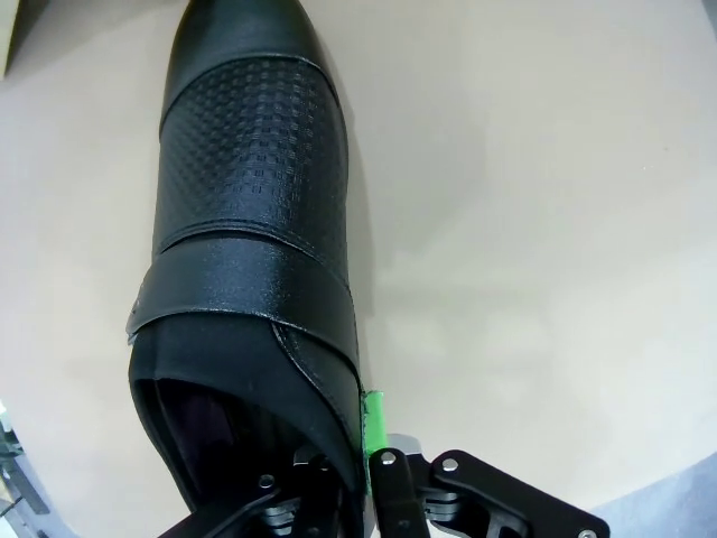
Prompt: Is the surface at <270, 424> out past 20 cm from the camera? (Y/N)
Response: N

Prompt: Compute the depth of the shoe seen at <252, 224> in camera coordinates. I need it in cm. No need to be exact. Just the number.
Response: 10

Prompt: Range to the surface at <550, 167> (cm)? No need to be exact. Just the number.
Response: 16

Prompt: In this picture, how far from the camera is the surface at <235, 281> (cm)? No need to be exact. Just the number.
Response: 9

Prompt: The surface at <653, 446> — depth (cm)? No need to be exact. Just the number.
Response: 17

Prompt: Let me check the distance from the shoe seen at <252, 224> to the surface at <653, 446>. I need it in cm. No need to be exact. Just the number.
Response: 24

Prompt: i need the depth for the surface at <430, 238>
I need it in cm. No need to be exact. Just the number.
Response: 19

